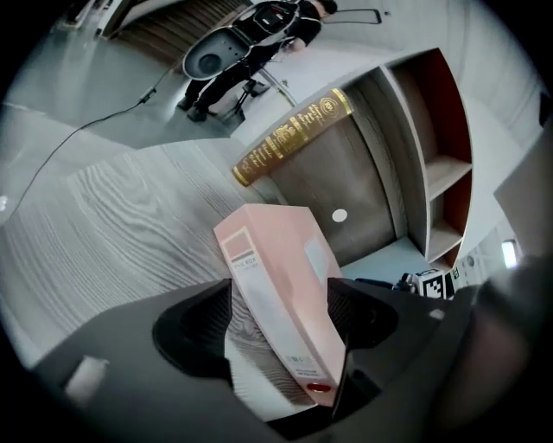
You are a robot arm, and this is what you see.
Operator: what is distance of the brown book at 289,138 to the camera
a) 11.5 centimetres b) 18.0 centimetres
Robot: b)
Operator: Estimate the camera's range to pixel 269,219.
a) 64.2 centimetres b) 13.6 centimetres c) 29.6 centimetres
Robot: b)
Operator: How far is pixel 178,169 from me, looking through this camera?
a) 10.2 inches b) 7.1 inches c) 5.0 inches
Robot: c)
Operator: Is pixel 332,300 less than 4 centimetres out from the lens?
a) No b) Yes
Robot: a)
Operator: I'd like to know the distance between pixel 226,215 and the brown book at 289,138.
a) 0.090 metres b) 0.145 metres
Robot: b)
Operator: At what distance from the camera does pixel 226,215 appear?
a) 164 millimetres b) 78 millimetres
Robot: a)
